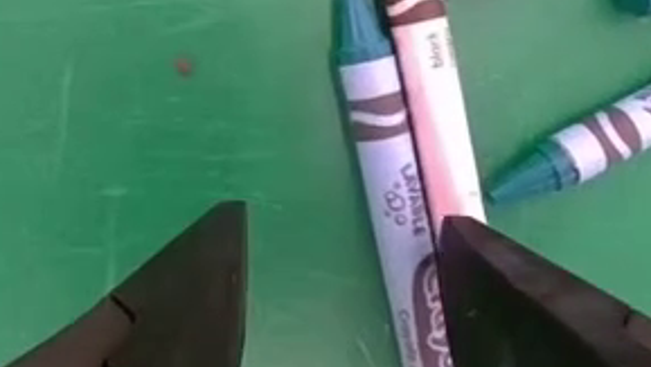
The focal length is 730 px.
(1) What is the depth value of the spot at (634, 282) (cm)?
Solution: 12.2 cm.
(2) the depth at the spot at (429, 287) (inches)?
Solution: 4.5 in.
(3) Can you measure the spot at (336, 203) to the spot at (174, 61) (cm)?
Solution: 3.3 cm.
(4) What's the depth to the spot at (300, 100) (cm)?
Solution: 11.0 cm.
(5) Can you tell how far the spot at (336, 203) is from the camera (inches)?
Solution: 4.5 in.
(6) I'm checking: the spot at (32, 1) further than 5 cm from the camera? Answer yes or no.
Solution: Yes.
